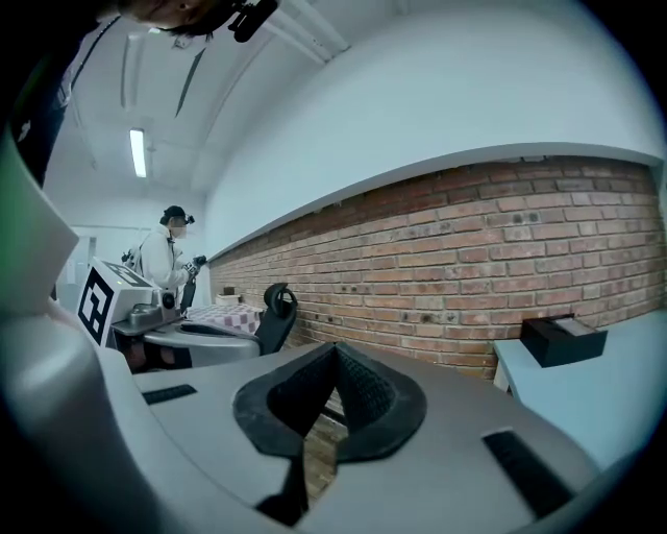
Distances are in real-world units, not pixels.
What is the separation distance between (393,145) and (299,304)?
101.6cm

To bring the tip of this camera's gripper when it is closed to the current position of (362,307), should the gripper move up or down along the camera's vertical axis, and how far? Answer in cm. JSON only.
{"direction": "down", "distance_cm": 14.9}

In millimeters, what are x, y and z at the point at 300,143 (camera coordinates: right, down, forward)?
(-230, -788, 851)

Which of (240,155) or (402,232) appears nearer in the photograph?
(402,232)

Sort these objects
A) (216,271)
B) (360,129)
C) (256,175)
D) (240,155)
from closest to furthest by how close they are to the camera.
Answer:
(360,129)
(256,175)
(240,155)
(216,271)

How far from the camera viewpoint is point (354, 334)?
0.77 m

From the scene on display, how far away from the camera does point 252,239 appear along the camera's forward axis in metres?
1.48

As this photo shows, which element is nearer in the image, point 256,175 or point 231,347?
point 231,347

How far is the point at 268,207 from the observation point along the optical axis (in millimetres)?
1054

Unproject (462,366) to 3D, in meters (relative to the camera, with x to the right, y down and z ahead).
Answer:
(0.505, 0.405, 0.467)

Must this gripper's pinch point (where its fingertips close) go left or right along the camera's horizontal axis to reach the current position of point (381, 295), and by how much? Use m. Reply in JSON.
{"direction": "right", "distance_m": 0.214}

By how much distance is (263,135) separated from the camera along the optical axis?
3.979 feet

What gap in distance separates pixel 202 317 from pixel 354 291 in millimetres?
1208

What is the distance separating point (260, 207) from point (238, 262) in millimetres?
954

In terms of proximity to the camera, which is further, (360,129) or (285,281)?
(285,281)

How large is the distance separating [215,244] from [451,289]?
110.37 inches

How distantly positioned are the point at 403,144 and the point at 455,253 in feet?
1.52

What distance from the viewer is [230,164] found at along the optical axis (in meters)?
1.81

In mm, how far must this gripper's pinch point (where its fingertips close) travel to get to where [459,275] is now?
614

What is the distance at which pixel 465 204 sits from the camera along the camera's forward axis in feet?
1.58

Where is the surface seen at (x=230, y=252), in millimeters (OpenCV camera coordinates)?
(-1456, -179, 1935)

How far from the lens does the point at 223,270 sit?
7.184 ft

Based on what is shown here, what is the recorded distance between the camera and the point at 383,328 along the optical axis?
68.5 cm

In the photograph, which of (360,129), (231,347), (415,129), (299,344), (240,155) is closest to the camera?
(231,347)

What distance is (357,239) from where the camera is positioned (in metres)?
0.77

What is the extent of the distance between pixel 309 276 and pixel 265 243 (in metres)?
0.63

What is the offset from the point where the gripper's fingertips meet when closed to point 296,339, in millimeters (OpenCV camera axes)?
(-281, 479, 953)
